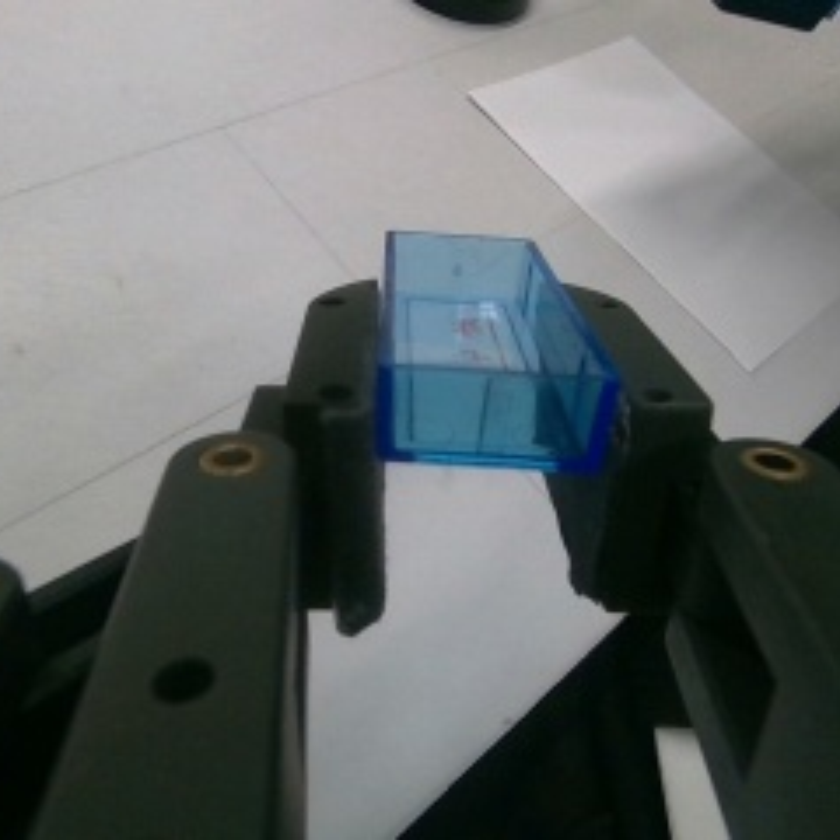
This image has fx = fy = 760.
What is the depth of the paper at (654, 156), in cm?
31.1
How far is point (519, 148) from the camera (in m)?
0.287
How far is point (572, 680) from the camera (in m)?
0.197
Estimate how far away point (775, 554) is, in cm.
6.6
